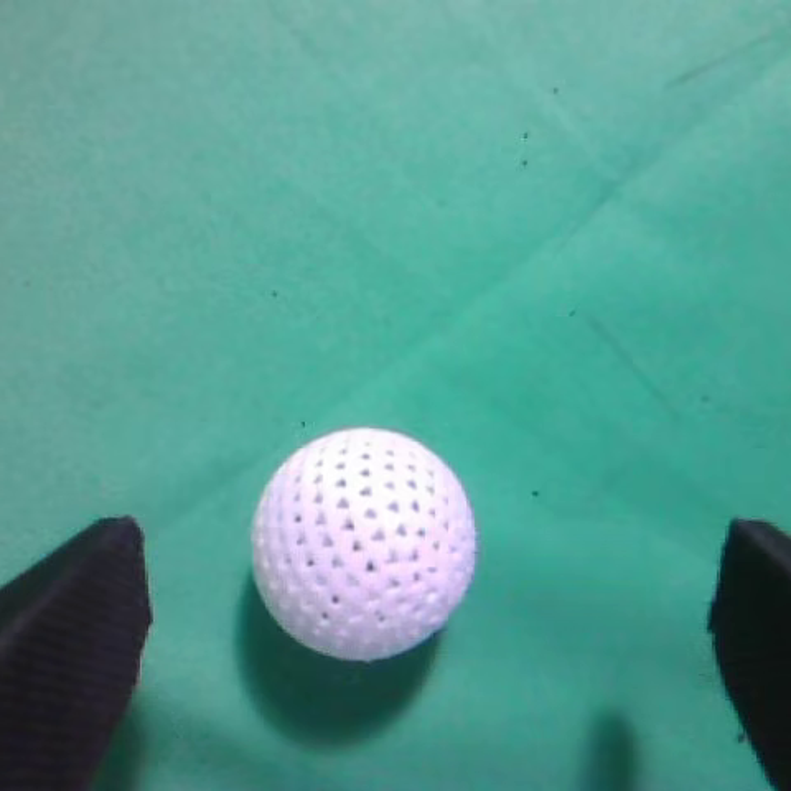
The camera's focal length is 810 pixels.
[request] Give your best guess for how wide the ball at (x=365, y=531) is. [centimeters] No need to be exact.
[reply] 4cm
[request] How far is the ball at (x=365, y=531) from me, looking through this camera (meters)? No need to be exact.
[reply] 0.13m
